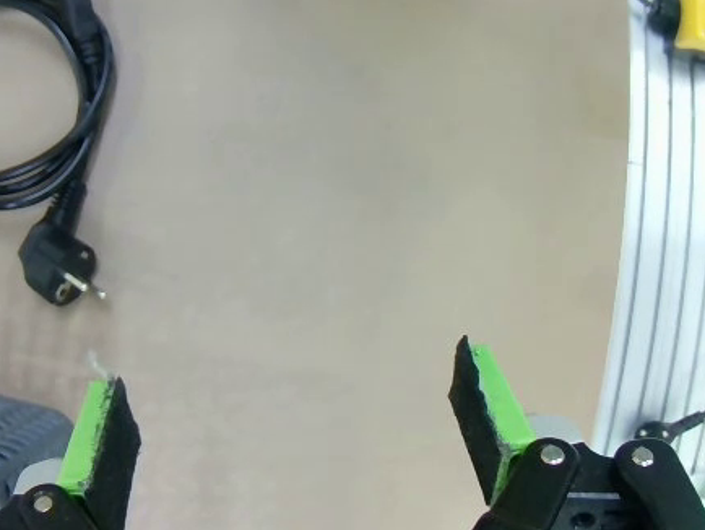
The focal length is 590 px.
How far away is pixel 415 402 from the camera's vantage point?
1.085 feet

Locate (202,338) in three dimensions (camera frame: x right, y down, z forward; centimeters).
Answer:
(-8.2, 4.1, 31.7)

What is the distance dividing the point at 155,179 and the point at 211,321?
0.085 m

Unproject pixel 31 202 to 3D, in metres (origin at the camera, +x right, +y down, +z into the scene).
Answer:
(-0.179, -0.033, 0.295)

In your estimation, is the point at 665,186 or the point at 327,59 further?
the point at 665,186

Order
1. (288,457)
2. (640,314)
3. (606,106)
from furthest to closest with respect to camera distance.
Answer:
(640,314) > (606,106) > (288,457)

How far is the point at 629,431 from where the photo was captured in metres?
0.507

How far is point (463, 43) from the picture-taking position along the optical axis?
1.093 feet

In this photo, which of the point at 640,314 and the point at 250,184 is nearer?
the point at 250,184

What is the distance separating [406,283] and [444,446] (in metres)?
0.099

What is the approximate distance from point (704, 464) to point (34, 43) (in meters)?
0.679

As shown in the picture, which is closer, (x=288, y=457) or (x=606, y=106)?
(x=288, y=457)

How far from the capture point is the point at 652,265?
504 mm

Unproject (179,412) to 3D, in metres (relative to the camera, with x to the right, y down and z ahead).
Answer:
(-0.096, 0.084, 0.316)

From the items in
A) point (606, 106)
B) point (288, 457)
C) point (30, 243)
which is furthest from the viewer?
point (606, 106)

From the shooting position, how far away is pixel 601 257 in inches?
13.55

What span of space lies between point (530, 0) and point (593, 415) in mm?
264

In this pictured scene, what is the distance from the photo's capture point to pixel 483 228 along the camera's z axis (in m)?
0.335

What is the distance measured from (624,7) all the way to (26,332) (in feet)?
1.429

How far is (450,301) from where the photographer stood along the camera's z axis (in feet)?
1.092

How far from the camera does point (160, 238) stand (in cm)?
31.4

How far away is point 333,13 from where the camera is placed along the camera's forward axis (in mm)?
324

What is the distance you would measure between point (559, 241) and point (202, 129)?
0.219m
